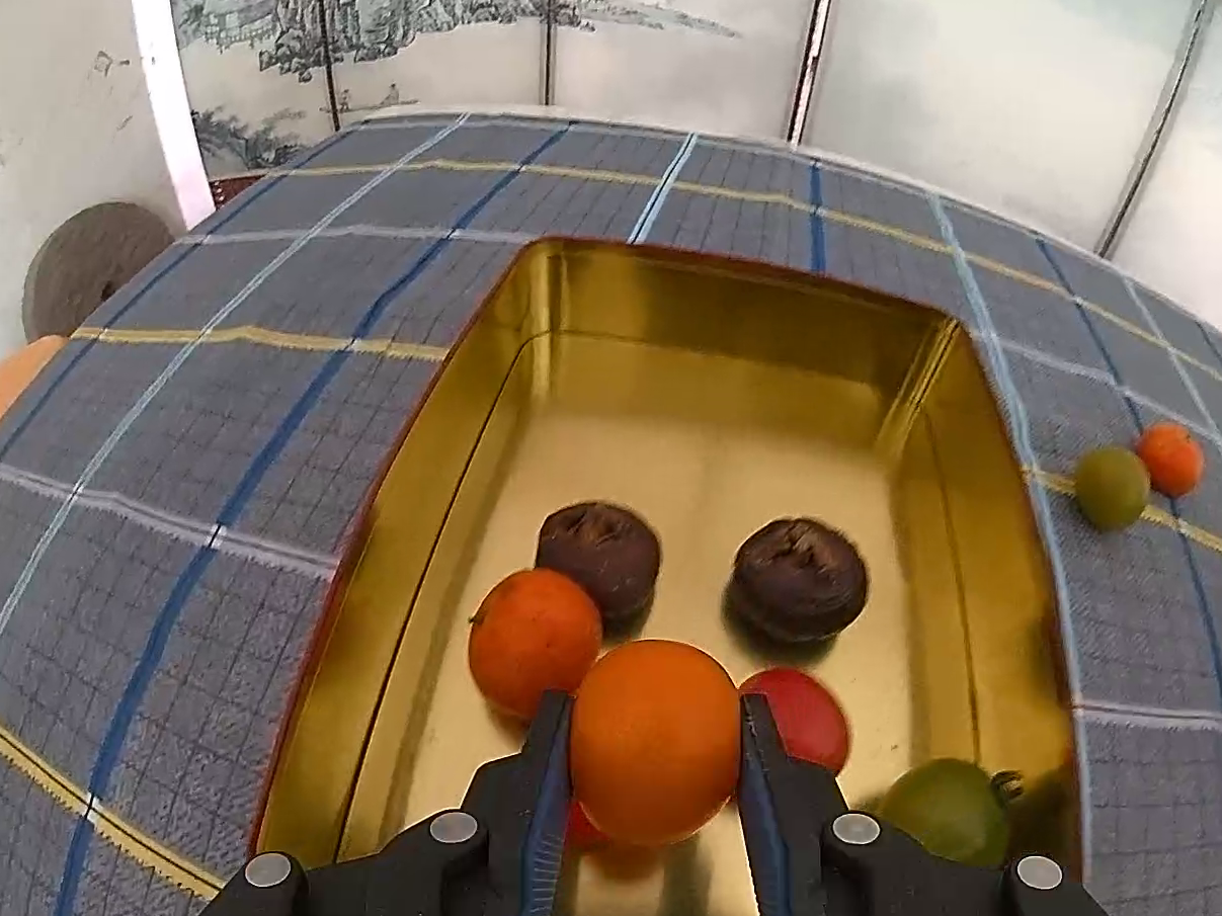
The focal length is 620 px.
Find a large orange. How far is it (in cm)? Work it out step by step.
Pixel: (656, 710)
Edge pixels: (570, 742), (738, 742)
Apparent span = 738 − 570 = 168 px
True span ≈ 2.9 cm
Distance from the camera = focal length × true span ÷ apparent span = 620 × 2.9 ÷ 168 = 10.7 cm
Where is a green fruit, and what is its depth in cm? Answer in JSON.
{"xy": [1112, 481], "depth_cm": 20.5}
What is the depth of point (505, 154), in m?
0.39
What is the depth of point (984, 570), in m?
0.18
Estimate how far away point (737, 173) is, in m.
0.39
